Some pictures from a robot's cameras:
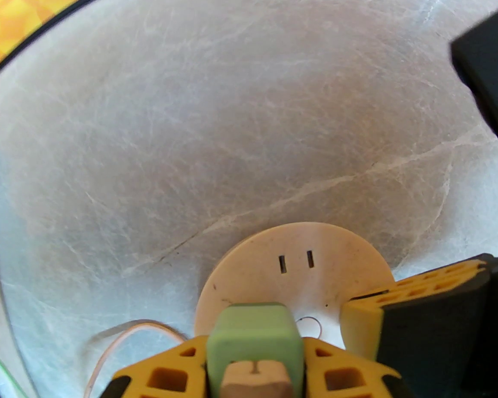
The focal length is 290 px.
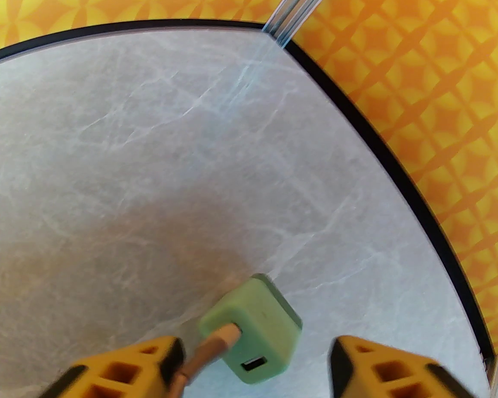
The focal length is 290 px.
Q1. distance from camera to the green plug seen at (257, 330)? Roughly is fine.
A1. 0.11 metres from the camera.

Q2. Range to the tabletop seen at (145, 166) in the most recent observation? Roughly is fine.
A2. Somewhere near 0.17 metres.

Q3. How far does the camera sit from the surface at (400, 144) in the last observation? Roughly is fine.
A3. Roughly 0.37 metres from the viewpoint.

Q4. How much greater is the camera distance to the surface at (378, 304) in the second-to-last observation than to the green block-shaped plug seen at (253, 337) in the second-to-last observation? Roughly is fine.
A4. 0.02 metres, approximately.

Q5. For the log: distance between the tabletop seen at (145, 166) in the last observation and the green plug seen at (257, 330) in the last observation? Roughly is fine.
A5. About 0.12 metres, straight-line.

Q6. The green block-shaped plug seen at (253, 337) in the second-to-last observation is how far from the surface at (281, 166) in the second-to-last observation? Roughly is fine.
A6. It's about 0.11 metres.

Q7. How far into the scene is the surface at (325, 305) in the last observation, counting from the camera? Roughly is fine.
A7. That's 0.18 metres.

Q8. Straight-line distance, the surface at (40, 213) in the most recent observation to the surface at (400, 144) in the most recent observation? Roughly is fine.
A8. Close to 0.42 metres.

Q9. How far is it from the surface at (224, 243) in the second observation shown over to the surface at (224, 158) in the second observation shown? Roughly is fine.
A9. Close to 0.06 metres.

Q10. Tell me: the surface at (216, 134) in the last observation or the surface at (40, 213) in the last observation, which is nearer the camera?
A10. It looks like the surface at (40, 213) in the last observation is nearer.

